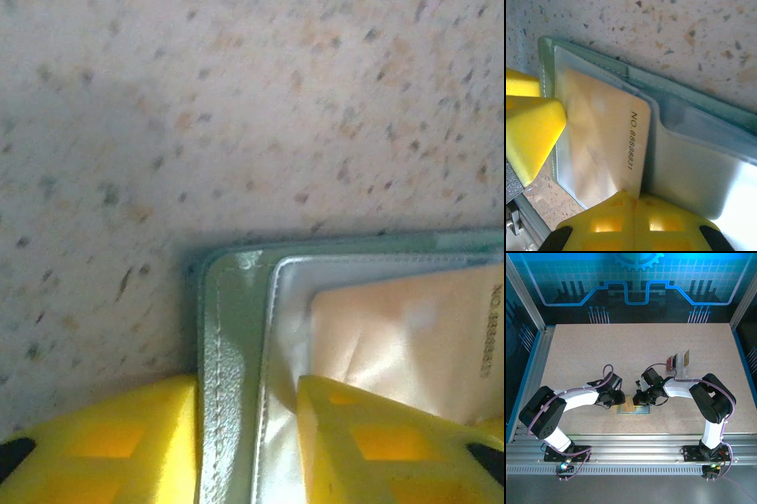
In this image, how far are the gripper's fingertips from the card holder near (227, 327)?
Distance is 1.7 cm.
